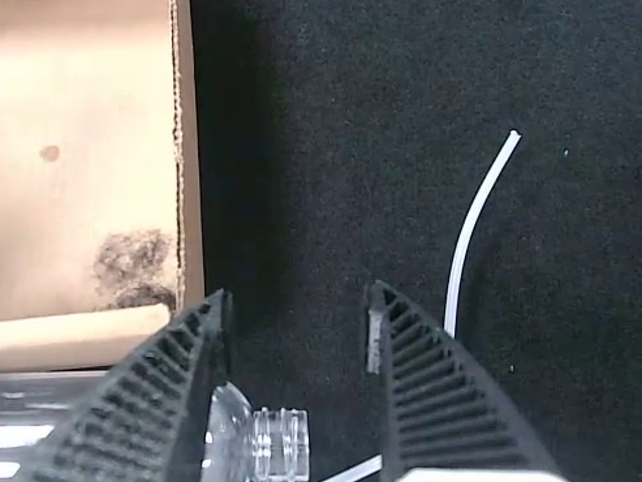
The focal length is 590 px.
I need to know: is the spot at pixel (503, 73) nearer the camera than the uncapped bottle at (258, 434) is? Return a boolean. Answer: False
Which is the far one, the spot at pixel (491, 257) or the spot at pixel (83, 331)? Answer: The spot at pixel (491, 257)
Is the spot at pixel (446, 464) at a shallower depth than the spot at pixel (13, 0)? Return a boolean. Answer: True
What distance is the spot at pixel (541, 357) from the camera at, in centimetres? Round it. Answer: ~19 centimeters
